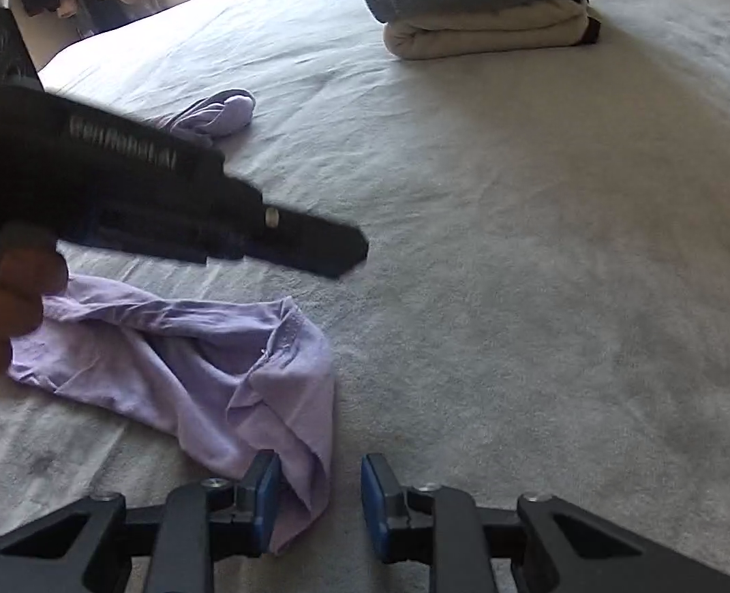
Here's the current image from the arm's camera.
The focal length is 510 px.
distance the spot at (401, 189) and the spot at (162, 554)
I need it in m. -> The distance is about 0.237 m.
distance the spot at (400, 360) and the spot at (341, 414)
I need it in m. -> The distance is about 0.032 m.
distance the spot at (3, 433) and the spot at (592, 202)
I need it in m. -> The distance is about 0.335 m.
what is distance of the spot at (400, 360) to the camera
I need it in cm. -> That's 19.3 cm.
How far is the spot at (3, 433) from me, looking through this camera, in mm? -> Roughly 224 mm.
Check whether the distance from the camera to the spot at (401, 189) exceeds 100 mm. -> Yes.
